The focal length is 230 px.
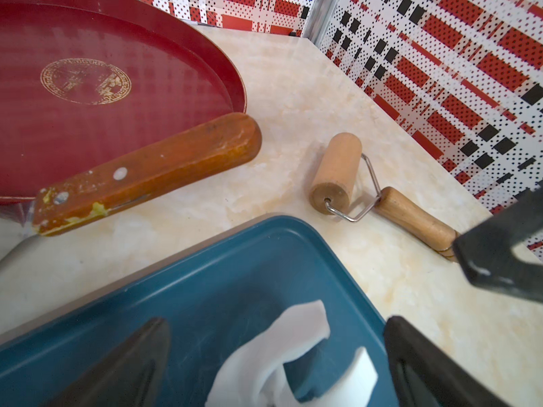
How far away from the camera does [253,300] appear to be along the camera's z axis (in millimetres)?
157

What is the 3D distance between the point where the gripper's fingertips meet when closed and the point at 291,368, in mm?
65

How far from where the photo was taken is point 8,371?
0.104 metres

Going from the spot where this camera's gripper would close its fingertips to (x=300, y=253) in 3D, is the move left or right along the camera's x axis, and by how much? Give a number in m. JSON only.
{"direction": "right", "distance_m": 0.023}

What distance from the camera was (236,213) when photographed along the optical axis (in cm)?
19.7

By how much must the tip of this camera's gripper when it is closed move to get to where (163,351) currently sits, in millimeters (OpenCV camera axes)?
(-49, 12, 7)

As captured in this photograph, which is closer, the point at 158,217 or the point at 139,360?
the point at 139,360

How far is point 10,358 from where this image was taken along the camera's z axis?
0.343 feet

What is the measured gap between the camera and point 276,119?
0.296 metres

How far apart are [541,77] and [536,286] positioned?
0.448 meters

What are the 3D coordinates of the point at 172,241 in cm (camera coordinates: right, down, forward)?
(-7.1, 2.6, 16.6)

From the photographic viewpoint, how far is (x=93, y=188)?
4.29 inches

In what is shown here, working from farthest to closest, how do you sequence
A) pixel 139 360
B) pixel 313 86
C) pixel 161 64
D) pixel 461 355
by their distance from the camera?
pixel 313 86 → pixel 161 64 → pixel 461 355 → pixel 139 360

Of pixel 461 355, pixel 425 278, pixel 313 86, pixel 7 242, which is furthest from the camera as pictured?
pixel 313 86

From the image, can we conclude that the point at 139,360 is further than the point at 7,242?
No

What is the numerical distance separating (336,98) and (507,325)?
35.3 cm

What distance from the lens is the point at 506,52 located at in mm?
343

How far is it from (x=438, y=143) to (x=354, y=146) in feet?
1.029

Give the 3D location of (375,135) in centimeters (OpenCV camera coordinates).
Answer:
(16.7, -10.3, 36.5)

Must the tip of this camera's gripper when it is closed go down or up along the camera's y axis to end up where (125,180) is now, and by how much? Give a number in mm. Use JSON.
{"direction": "up", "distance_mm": 59}

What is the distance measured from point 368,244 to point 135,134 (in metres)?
0.240

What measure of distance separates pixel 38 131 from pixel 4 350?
0.486 ft

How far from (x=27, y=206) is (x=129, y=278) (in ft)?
0.224

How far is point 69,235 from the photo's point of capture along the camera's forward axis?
147 millimetres

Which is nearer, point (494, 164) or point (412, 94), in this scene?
point (494, 164)

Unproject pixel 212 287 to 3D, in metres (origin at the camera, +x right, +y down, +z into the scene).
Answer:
(-0.039, 0.052, 0.153)

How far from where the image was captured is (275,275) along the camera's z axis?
17.2 centimetres
